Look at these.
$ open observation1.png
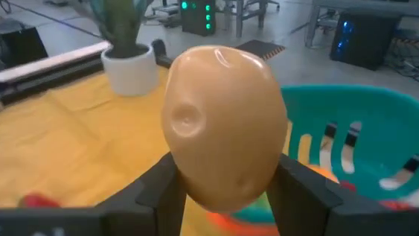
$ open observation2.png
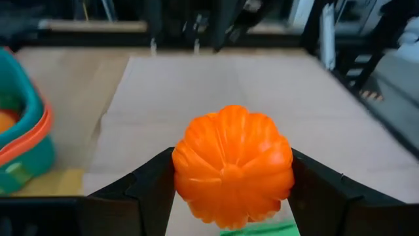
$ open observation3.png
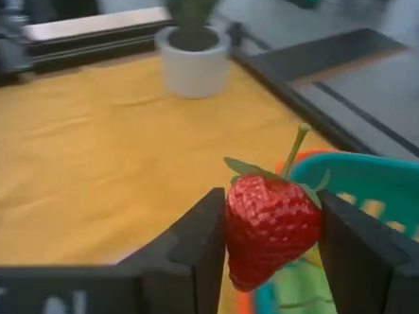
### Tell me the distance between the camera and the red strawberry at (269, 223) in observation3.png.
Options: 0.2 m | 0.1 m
0.1 m

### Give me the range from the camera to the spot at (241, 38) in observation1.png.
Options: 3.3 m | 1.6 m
3.3 m

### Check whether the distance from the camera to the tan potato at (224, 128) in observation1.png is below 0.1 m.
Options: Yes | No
Yes

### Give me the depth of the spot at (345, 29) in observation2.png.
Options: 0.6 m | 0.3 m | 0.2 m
0.6 m

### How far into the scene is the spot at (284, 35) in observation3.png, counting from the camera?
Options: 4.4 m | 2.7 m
2.7 m

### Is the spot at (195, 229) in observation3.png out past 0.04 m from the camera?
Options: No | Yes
Yes

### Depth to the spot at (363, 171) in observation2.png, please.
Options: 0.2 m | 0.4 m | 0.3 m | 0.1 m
0.3 m

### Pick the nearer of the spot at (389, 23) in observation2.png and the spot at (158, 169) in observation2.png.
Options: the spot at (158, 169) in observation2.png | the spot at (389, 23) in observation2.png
the spot at (158, 169) in observation2.png

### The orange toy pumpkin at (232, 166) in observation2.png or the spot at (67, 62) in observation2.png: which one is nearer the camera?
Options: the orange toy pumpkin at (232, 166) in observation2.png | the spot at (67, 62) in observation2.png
the orange toy pumpkin at (232, 166) in observation2.png

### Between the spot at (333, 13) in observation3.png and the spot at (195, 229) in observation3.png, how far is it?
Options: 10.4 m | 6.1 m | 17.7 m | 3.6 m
3.6 m

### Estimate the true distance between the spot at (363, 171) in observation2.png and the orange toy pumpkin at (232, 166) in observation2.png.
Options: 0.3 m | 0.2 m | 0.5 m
0.3 m

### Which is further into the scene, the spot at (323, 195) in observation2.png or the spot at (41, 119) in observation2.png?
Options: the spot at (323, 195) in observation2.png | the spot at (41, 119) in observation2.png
the spot at (41, 119) in observation2.png

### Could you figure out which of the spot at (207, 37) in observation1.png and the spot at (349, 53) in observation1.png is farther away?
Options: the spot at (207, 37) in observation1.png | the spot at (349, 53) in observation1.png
the spot at (207, 37) in observation1.png

